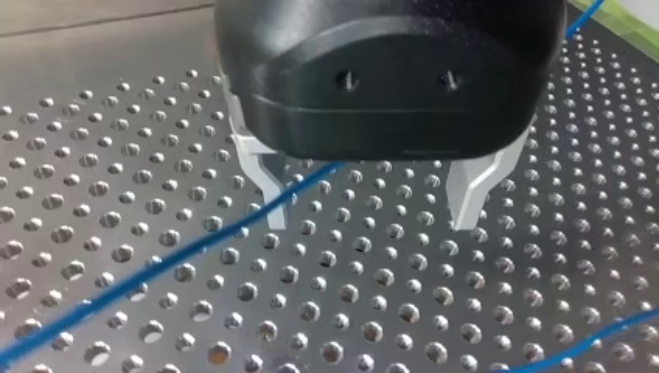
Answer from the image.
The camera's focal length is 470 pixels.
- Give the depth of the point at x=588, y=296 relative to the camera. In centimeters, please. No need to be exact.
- ~23 cm.
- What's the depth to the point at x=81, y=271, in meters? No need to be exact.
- ~0.20 m.
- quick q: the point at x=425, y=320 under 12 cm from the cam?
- No.
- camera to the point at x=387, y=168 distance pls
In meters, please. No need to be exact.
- ~0.26 m.
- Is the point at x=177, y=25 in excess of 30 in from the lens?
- No.
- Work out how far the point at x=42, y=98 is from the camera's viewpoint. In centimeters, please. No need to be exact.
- ~26 cm.
